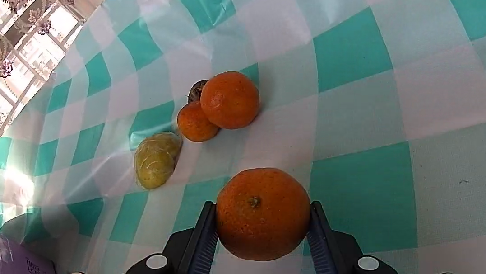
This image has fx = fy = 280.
Would moving the gripper leftward in the image take it from the orange located at (263, 208) toward the yellow-green fruit located at (155, 157)?
Answer:
yes
Looking from the camera, where would a wedge on the orange located at (263, 208) stop it from drifting sideways into the yellow-green fruit located at (155, 157), right or left?
Answer:
left
With fake shallow focus locked on the nearest part of the scene, which of the yellow-green fruit located at (155, 157) or the orange located at (263, 208) would look crisper?
Answer:
the orange
